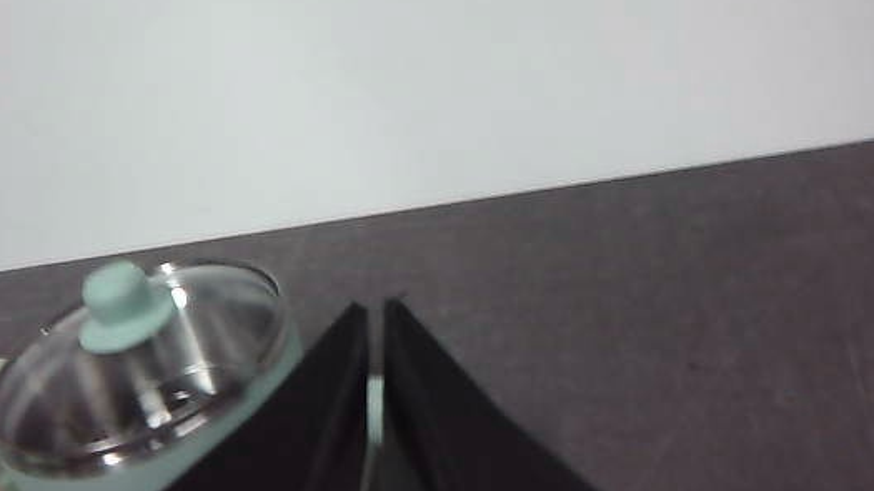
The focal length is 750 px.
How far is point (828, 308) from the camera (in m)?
0.509
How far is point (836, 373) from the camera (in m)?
0.454
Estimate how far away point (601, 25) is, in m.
0.708
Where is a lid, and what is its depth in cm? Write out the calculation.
Location: (160, 350)
Endpoints: (36, 473), (230, 265)
Size in the image = sqrt((230 - 36)^2 + (473 - 265)^2) = 284 px
Actual size ≈ 15.0 cm
Depth = focal length * actual size / size in the image = 750 * 15.0 / 284 = 39.6 cm
